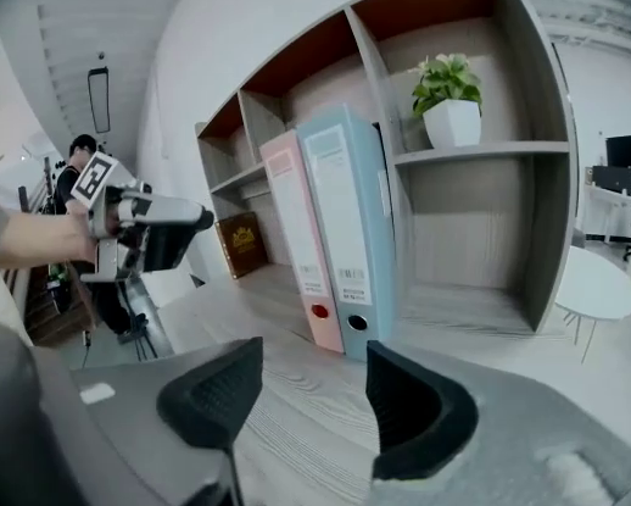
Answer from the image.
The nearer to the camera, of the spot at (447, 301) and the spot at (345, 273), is the spot at (345, 273).
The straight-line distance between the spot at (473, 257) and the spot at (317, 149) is 383 mm.
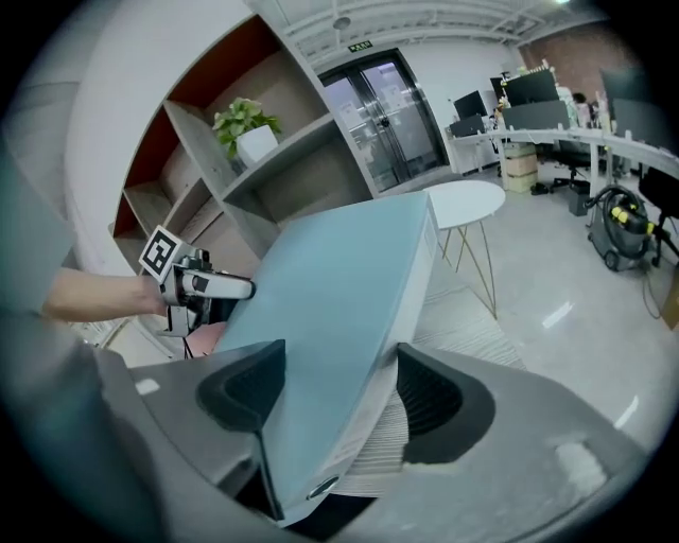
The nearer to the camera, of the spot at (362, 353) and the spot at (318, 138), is the spot at (362, 353).
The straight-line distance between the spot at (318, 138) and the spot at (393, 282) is 292 mm.
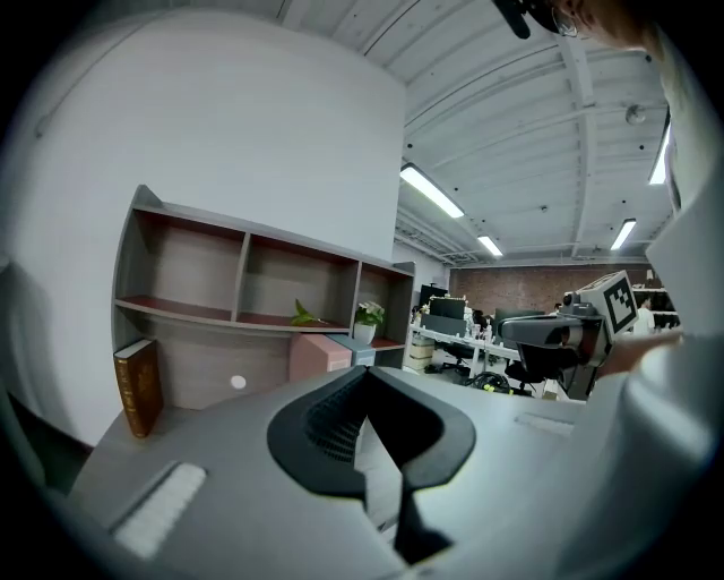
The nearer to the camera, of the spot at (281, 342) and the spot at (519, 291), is the spot at (281, 342).
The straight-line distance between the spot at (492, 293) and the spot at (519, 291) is 749 mm.
